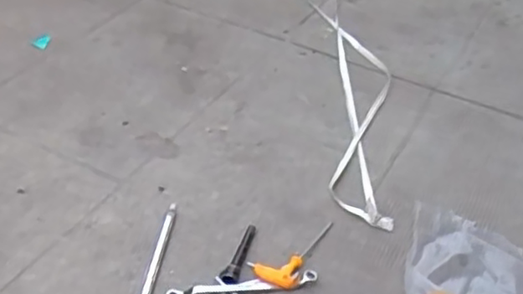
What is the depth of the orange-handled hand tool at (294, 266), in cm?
106.4
